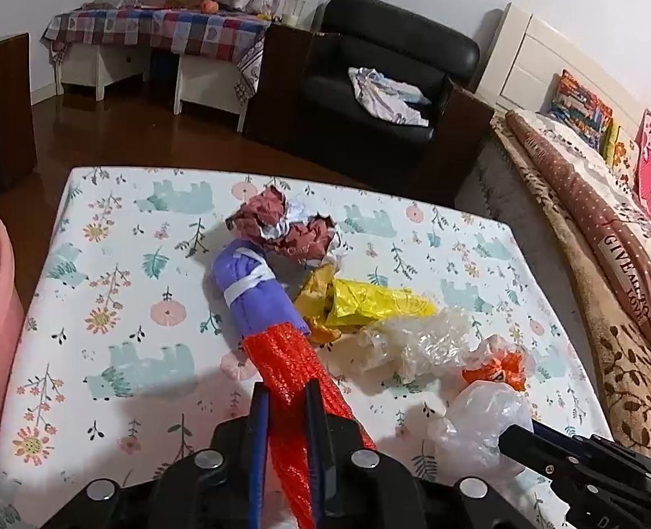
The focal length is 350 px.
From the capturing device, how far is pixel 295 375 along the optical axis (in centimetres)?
12.2

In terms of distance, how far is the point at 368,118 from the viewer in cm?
122.5

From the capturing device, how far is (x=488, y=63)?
1.456 m

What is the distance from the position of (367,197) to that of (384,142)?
3.343 feet

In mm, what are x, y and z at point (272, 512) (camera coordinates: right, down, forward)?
(-24, 123, 144)

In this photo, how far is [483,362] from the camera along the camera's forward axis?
0.722 feet

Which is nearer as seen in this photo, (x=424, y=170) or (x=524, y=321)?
(x=524, y=321)

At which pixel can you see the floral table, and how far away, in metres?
[112, 290], 0.203 metres

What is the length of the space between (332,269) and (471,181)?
1211 mm

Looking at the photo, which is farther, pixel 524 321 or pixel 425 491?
pixel 524 321

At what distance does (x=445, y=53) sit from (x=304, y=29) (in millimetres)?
730

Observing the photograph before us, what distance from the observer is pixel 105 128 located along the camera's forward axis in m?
1.275

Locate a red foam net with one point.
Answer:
(293, 376)

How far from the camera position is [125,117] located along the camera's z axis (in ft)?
4.569

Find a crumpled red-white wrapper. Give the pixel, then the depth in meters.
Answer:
[285, 227], 0.229 meters

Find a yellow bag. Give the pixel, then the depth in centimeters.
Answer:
(370, 304), 22.6 centimeters

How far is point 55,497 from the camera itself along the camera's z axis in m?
0.104

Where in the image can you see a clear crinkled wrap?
[416,339]

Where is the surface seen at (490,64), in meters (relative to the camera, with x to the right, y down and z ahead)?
(0.862, -1.033, 1.454)

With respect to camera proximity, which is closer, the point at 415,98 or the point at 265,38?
the point at 265,38

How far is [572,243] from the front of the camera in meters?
0.565

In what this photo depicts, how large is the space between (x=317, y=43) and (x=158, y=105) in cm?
89.8

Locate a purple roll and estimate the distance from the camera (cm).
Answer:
(256, 296), 20.9 cm
